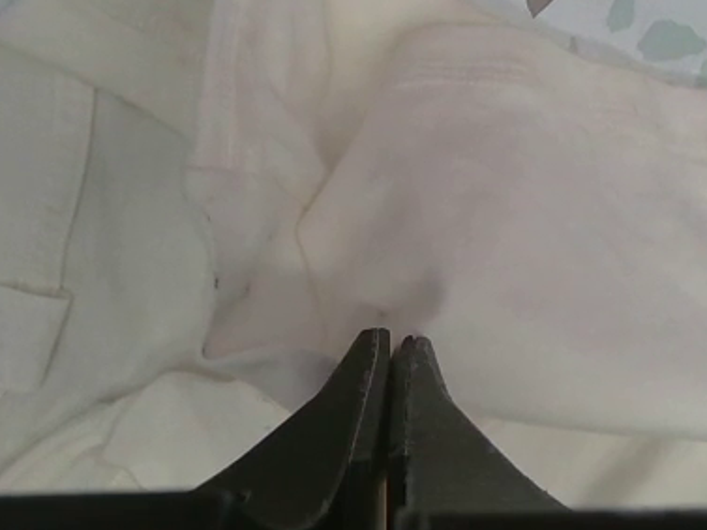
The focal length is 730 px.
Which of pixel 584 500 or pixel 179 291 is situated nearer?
pixel 179 291

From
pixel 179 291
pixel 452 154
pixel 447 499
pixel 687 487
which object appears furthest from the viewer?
pixel 687 487

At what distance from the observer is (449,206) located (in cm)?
19.3

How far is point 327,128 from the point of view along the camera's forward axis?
0.211m

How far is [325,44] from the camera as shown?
204 mm

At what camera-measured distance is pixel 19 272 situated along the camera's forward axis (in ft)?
0.734

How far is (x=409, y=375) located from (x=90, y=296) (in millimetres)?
141

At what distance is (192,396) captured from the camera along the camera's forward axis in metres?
0.233

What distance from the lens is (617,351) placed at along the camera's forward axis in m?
0.201

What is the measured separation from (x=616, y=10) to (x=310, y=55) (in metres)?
0.094

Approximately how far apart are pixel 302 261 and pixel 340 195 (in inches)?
0.81

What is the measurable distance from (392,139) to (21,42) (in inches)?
4.15

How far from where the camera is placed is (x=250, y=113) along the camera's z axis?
0.192 meters

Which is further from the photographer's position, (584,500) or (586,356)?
(584,500)

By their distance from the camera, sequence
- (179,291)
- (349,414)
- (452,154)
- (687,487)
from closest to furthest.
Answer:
1. (349,414)
2. (452,154)
3. (179,291)
4. (687,487)

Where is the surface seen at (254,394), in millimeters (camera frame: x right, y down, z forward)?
(-30, 40, 233)

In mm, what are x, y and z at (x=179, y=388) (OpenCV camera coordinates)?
(-53, 38, 232)

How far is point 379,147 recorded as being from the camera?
7.81 inches

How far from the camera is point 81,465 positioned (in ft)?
0.779

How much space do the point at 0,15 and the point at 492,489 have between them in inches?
7.62

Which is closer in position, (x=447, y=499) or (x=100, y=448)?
(x=447, y=499)

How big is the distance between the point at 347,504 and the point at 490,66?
0.155 metres

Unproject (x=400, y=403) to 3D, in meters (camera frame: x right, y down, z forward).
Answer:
(0.007, 0.020, 0.106)
